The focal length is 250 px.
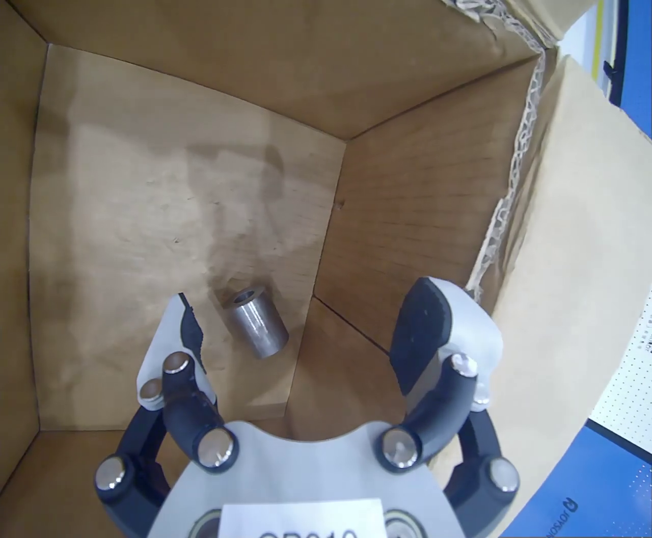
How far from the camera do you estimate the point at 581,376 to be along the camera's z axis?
0.124 metres
